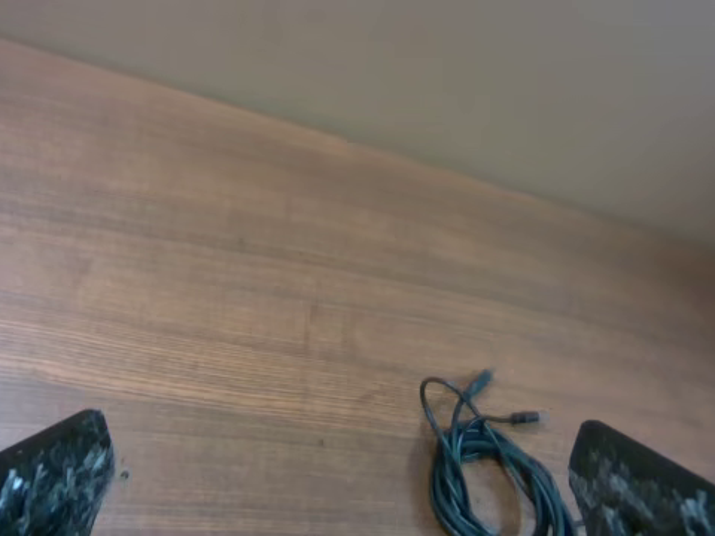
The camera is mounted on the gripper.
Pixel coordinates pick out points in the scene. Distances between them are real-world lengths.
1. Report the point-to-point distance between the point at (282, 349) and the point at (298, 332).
around 2.1 centimetres
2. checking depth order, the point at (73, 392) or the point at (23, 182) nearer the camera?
the point at (73, 392)
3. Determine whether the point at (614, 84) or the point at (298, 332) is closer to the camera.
the point at (298, 332)
